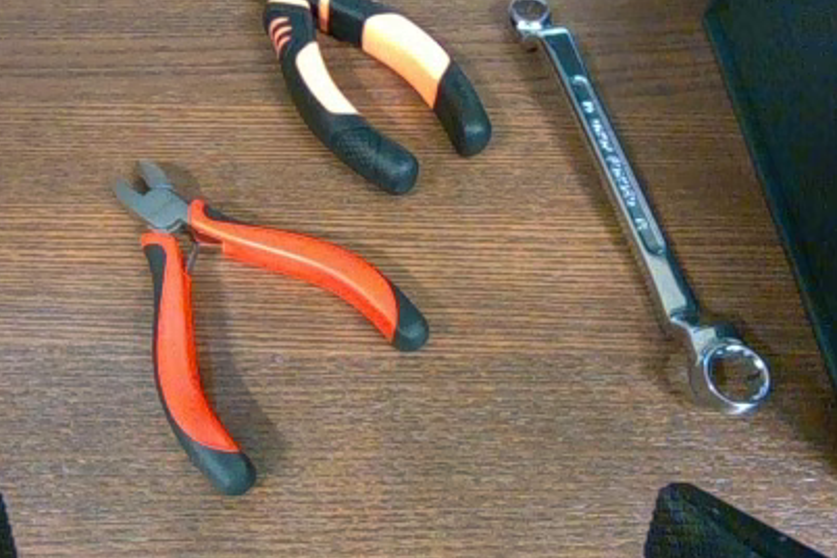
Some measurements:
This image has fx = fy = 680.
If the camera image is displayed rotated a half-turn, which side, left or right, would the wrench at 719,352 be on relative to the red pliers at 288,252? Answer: left
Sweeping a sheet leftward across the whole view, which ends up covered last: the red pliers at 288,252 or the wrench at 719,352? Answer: the red pliers
